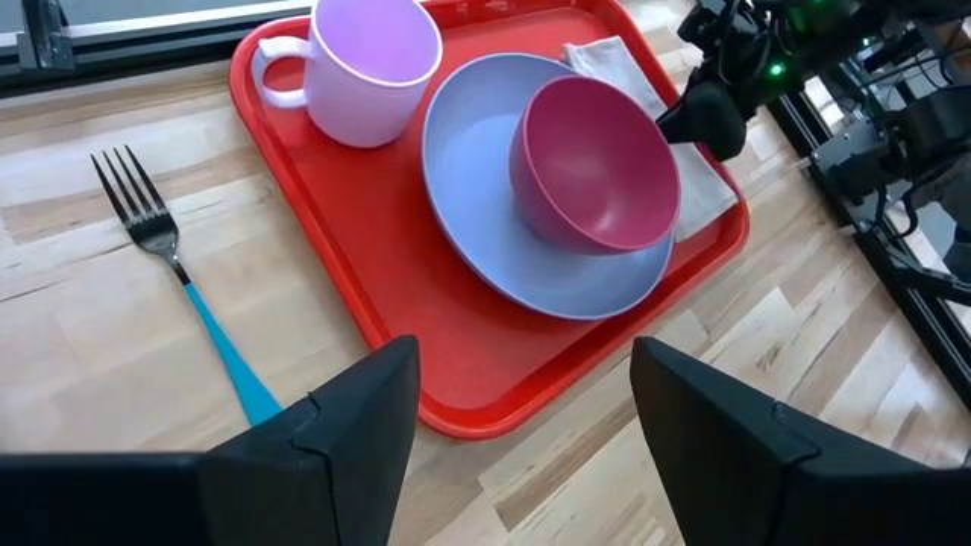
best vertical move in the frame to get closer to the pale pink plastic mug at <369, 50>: up
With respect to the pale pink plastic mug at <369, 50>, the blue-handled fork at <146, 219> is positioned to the left in the frame.
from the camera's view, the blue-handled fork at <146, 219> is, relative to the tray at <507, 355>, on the left.
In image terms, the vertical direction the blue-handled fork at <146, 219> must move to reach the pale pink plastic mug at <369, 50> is up.
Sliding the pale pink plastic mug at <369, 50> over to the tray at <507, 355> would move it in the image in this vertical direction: down.
